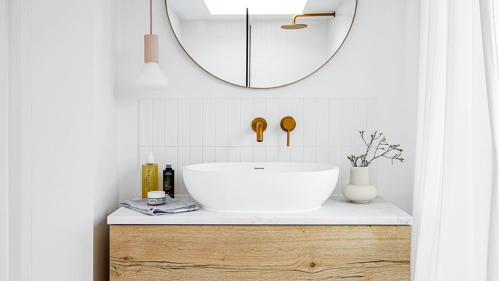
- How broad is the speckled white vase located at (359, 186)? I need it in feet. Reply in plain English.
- The speckled white vase located at (359, 186) measures 0.4 ft across.
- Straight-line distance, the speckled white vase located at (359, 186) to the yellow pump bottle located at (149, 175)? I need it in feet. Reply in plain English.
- The real-world distance between the speckled white vase located at (359, 186) and the yellow pump bottle located at (149, 175) is approximately 2.5 ft.
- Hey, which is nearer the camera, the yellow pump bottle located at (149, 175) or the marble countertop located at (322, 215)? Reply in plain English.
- Of the two, the yellow pump bottle located at (149, 175) and the marble countertop located at (322, 215), the one nearest the camera is the marble countertop.
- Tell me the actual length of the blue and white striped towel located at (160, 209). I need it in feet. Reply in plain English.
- The length of the blue and white striped towel located at (160, 209) is about 0.8 ft.
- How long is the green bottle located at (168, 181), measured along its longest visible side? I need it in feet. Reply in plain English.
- The true length of the green bottle located at (168, 181), not its pixel size, is 0.4 ft.
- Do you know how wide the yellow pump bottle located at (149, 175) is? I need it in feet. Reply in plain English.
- The yellow pump bottle located at (149, 175) is approximately 0.2 ft in width.
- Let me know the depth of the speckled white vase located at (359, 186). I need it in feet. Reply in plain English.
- From the look of it, the speckled white vase located at (359, 186) is 5.4 ft from the camera.
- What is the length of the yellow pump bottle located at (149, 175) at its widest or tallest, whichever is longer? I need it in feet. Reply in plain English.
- At full length, the yellow pump bottle located at (149, 175) measures close to 0.6 ft.
